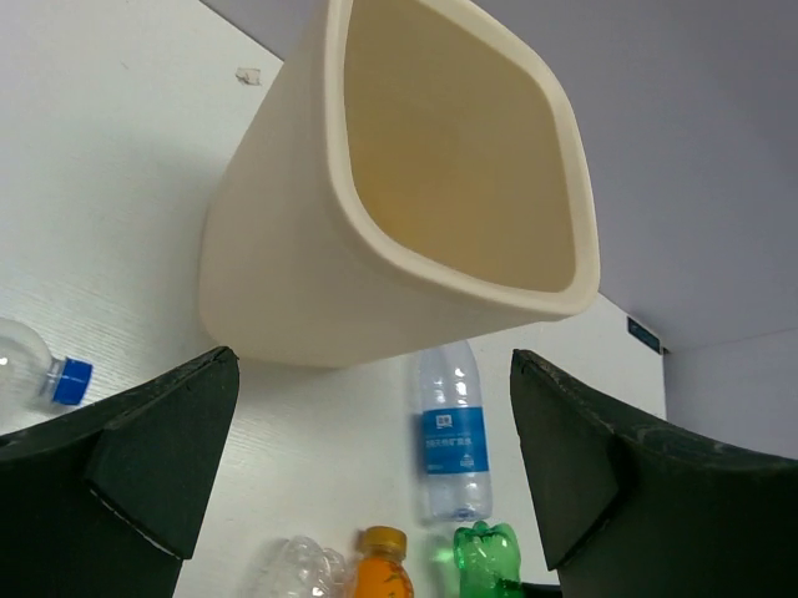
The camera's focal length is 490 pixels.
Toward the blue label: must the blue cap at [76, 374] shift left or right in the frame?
Right.

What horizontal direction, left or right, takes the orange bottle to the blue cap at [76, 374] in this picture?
Left.

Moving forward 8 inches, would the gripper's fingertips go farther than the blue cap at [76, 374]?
Yes.

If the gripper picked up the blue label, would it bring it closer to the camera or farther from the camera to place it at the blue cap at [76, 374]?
Closer.

